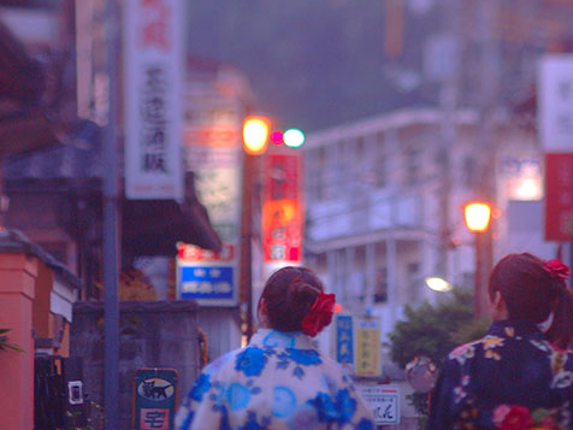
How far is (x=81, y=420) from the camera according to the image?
1449cm

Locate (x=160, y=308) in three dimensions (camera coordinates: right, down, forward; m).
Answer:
(-1.55, 1.16, 18.39)

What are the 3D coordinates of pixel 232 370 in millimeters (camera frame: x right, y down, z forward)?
(-220, 639, 6120)

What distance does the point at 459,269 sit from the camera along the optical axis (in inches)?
936

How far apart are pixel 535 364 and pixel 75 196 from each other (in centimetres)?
1644

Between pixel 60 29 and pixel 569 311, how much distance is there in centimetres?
2340

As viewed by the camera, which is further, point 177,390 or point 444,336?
point 177,390

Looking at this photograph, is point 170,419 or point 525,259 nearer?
point 525,259

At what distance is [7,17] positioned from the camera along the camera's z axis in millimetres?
27642

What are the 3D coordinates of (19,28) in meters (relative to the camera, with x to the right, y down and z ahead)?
(-4.94, -3.46, 28.15)

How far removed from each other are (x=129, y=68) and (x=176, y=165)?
2030 mm

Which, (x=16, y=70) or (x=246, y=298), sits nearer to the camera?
(x=16, y=70)

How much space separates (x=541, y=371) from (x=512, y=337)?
0.66 feet

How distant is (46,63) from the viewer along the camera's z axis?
18.0 meters

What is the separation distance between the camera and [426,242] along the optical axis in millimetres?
25046

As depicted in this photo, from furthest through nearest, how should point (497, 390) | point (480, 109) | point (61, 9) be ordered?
point (480, 109) > point (61, 9) > point (497, 390)

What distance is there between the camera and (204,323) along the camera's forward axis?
19.8 meters

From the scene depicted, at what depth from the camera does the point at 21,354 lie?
36.3ft

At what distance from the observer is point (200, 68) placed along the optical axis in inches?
1936

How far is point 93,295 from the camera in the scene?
23.5 meters

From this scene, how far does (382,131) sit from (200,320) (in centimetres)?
3582

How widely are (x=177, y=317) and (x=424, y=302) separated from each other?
13.4 feet

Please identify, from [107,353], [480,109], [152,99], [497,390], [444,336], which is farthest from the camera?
[480,109]
